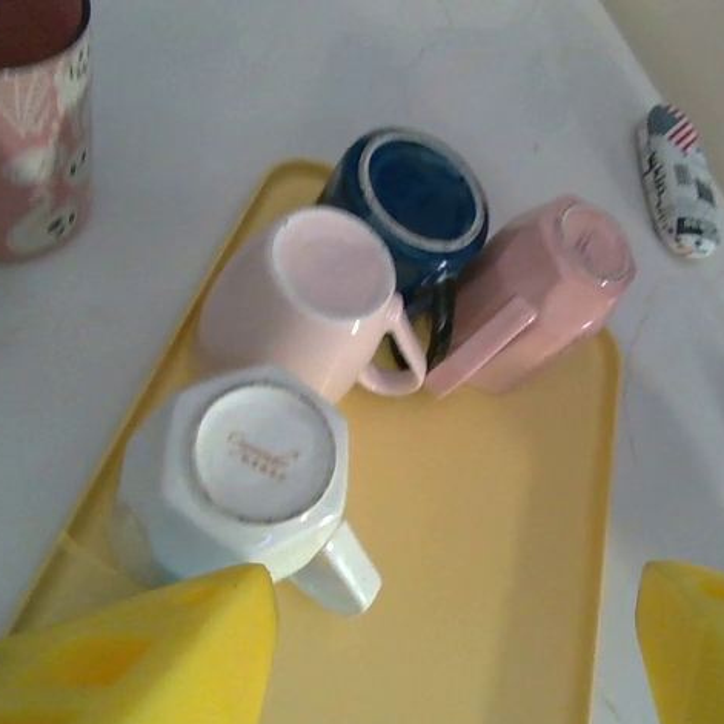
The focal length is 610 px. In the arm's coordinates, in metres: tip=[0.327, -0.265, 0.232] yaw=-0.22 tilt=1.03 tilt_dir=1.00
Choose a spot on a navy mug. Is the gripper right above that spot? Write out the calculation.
Navy mug: at (415, 191)
Spot straight below the gripper: (219, 653)
Error right in the image ~ 0.046 m
Error up in the image ~ 0.209 m
Image right, in the arm's axes = (cos(yaw), sin(yaw)) = (cos(-0.22), sin(-0.22)) = (0.976, -0.218)
Image up, in the arm's axes = (-sin(yaw), cos(yaw)) = (0.218, 0.976)
Move = error right * image right + error up * image up = 0.046 * (0.976, -0.218) + 0.209 * (0.218, 0.976) = (0.090, 0.194) m
Goal = tip + move = (0.327, -0.265) + (0.090, 0.194) = (0.417, -0.071) m
Distance to move = sqrt(0.090**2 + 0.194**2) = 0.214 m
Lined up (within 0.02 m)? 0.214 >= 0.02, so no
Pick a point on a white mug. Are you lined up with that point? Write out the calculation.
White mug: at (254, 461)
Spot straight below the gripper: (219, 653)
Error right in the image ~ -0.015 m (as if seen from straight overhead; perspective puts the point's pixel right of the landing spot)
Error up in the image ~ 0.051 m
Image right, in the arm's axes = (cos(yaw), sin(yaw)) = (cos(-0.22), sin(-0.22)) = (0.976, -0.218)
Image up, in the arm's axes = (-sin(yaw), cos(yaw)) = (0.218, 0.976)
Move = error right * image right + error up * image up = -0.015 * (0.976, -0.218) + 0.051 * (0.218, 0.976) = (-0.004, 0.053) m
Goal = tip + move = (0.327, -0.265) + (-0.004, 0.053) = (0.323, -0.212) m
Distance to move = sqrt((-0.004)**2 + 0.053**2) = 0.053 m
Lined up (within 0.02 m)? 0.053 >= 0.02, so no
